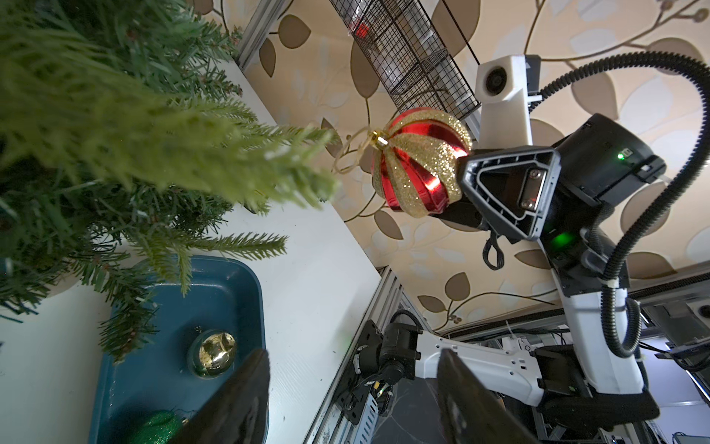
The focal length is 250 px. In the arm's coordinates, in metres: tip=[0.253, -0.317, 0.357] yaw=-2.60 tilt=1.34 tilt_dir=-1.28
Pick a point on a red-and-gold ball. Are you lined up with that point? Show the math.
Red-and-gold ball: at (422, 141)
Spot straight below the gripper: (143, 431)
Error right in the image: about 0.019 m
Error up in the image: about 0.121 m
Image right, in the arm's axes = (cos(yaw), sin(yaw)) = (cos(-2.60), sin(-2.60)) = (-0.857, -0.516)
Image up, in the arm's axes = (-sin(yaw), cos(yaw)) = (0.516, -0.857)
Move = error right * image right + error up * image up = 0.019 * (-0.857, -0.516) + 0.121 * (0.516, -0.857) = (0.046, -0.114) m
Target = tip + move = (0.253, -0.317) + (0.046, -0.114) = (0.299, -0.431) m
Length of the move = sqrt(0.046^2 + (-0.114)^2) = 0.123 m
Lined up (within 0.02 m)? 0.123 >= 0.02, so no
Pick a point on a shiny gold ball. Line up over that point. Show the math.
Shiny gold ball: at (213, 349)
Spot straight below the gripper: (143, 431)
Error right in the image: about 0.037 m
Error up in the image: about 0.081 m
Image right, in the arm's axes = (cos(yaw), sin(yaw)) = (cos(-2.60), sin(-2.60)) = (-0.857, -0.516)
Image up, in the arm's axes = (-sin(yaw), cos(yaw)) = (0.516, -0.857)
Move = error right * image right + error up * image up = 0.037 * (-0.857, -0.516) + 0.081 * (0.516, -0.857) = (0.010, -0.089) m
Target = tip + move = (0.253, -0.317) + (0.010, -0.089) = (0.263, -0.406) m
Length of the move = sqrt(0.010^2 + (-0.089)^2) = 0.090 m
Lined up before the move (within 0.02 m)? 0.090 >= 0.02, so no
